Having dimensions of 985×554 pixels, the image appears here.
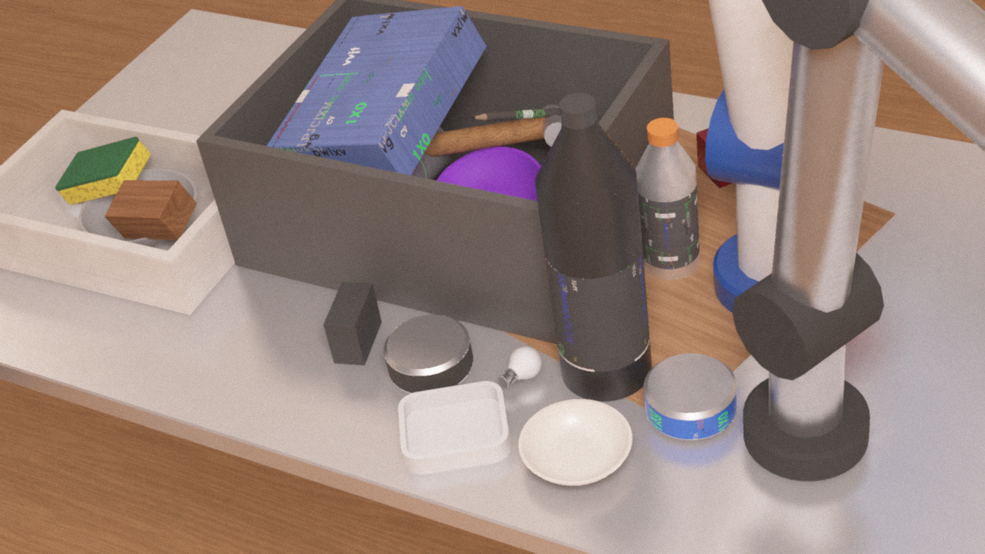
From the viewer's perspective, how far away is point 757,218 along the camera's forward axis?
1.395 m

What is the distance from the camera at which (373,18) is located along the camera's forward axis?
5.287ft

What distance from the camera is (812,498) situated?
1.282 meters

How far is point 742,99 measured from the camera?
1.284m

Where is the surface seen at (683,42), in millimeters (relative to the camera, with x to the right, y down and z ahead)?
(425, -520, 3288)

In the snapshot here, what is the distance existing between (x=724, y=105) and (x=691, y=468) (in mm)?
331

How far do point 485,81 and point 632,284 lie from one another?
44.7 centimetres

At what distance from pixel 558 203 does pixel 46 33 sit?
9.035ft

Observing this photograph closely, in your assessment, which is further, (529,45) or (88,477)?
(88,477)

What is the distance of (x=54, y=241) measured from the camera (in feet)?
5.227

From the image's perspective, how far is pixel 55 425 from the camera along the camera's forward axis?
262.0 cm

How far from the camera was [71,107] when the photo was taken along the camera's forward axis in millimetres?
3413

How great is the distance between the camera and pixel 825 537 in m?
1.249

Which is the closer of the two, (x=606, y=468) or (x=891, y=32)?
(x=891, y=32)

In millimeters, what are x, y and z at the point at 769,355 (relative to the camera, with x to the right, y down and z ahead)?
(230, 65, 1228)

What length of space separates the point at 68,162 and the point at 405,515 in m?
0.861

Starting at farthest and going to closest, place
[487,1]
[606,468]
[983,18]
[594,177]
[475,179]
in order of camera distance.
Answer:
[487,1]
[475,179]
[606,468]
[594,177]
[983,18]
